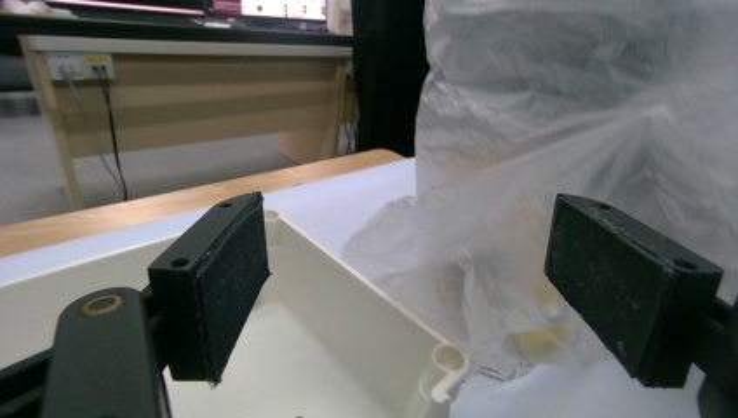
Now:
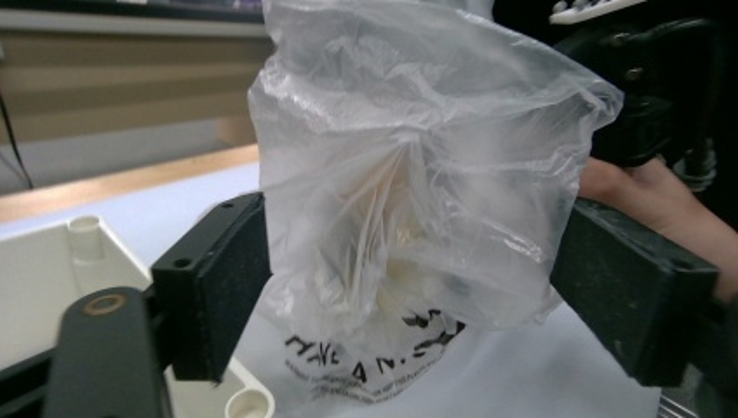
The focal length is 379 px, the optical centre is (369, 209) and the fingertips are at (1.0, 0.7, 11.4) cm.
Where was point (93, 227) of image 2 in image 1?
[274, 219]
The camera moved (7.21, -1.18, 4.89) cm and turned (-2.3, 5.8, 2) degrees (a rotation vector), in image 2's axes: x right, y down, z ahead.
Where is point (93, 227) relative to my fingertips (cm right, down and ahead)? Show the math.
Same point in image 1: (274, 219)
Lens distortion: small
With the camera's turn undone = (274, 219) rotated by (2.3, -5.8, -2) degrees = (232, 208)
Shift in x = 232 − 93 = 139 px
Pixels from centre = 232 − 369 = -137 px
Depth = (focal length × move right − pixels from centre × move ahead) / shift = (379 × 7.21 − (-137) × 4.89) / 139 = (2732.59 − (-669.93)) / 139 = 3402.52 / 139 = 24.5 cm
Right of the camera ≈ -18.0 cm
Down from the camera ≈ 1.2 cm
Offset = (right, down, depth) − fingertips = (-18.0, 1.2, 24.5) − (1.0, 0.7, 11.4) = (-19.0, 0.5, 13.1) cm
If I closed now, would that point be between the fingertips? no
